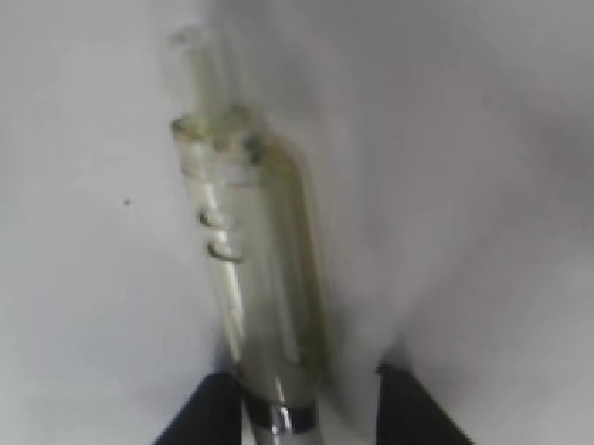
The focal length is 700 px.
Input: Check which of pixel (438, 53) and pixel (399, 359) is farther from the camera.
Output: pixel (399, 359)
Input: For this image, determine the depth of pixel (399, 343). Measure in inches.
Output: about 4.5 in
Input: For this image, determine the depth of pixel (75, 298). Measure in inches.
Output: about 4.5 in
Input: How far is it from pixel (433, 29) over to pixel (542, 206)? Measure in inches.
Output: about 1.2 in
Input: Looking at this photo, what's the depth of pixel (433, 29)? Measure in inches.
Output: about 3.6 in
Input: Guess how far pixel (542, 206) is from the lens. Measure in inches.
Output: about 4.0 in
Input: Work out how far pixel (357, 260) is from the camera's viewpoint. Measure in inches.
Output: about 4.3 in
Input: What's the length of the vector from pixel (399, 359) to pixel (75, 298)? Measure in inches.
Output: about 2.2 in
